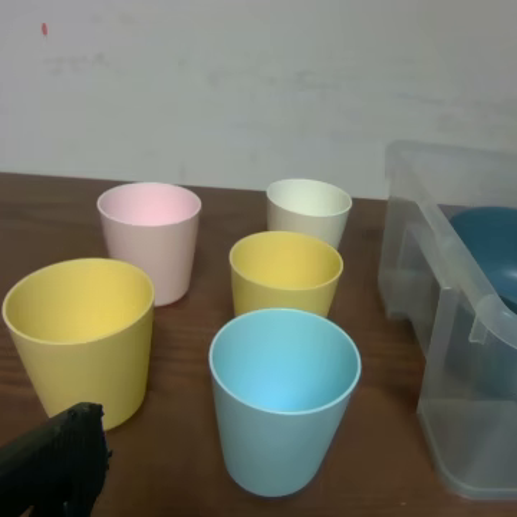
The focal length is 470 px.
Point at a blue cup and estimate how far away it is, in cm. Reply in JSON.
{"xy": [285, 358], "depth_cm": 27.7}
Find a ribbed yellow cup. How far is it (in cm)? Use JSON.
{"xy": [78, 308], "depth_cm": 29.3}
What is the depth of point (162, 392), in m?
0.31
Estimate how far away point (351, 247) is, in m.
0.52
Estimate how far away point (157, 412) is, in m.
0.29
